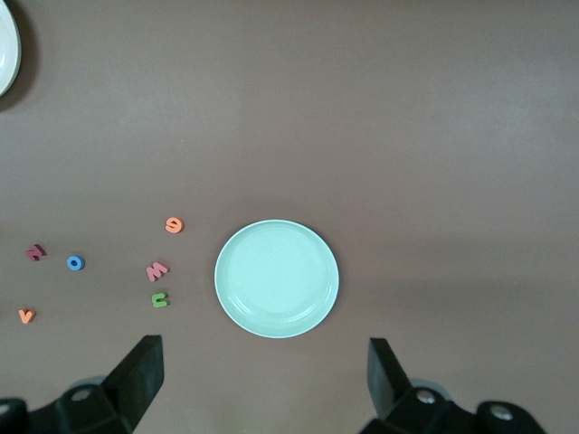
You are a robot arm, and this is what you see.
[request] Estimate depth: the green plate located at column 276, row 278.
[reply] Depth: 57.7 centimeters.
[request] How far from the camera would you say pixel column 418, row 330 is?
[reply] 58.5 centimeters, roughly.
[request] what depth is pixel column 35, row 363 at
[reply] Approximately 63.0 centimeters.
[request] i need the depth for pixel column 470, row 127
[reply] Roughly 52.7 centimeters.
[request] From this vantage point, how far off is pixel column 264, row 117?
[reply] About 53.7 centimeters.
